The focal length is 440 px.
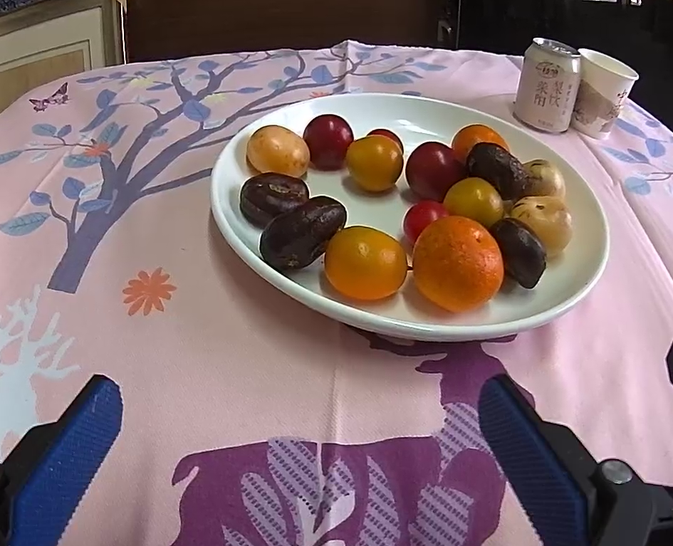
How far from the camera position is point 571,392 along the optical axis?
0.20 metres

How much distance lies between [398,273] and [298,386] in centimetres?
7.1

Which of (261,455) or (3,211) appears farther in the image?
(3,211)

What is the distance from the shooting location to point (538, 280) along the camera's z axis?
21.9 centimetres

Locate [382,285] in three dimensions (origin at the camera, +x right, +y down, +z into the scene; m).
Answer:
(0.022, 0.006, 0.209)

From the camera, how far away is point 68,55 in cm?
88.0

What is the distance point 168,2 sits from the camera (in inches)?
35.33

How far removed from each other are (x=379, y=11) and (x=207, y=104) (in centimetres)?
80.3

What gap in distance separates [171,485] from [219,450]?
26 mm

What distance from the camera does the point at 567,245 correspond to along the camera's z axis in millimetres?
252

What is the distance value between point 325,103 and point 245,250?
0.622 ft

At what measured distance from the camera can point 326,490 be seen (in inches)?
6.38

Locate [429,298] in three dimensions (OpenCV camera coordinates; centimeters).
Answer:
(4.5, 1.2, 20.8)

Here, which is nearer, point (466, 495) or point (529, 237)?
point (466, 495)

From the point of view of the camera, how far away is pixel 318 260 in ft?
0.78

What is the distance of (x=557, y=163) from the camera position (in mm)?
297

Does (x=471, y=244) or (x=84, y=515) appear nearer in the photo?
(x=84, y=515)

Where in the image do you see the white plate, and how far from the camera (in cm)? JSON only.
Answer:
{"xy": [584, 281], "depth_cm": 20.5}
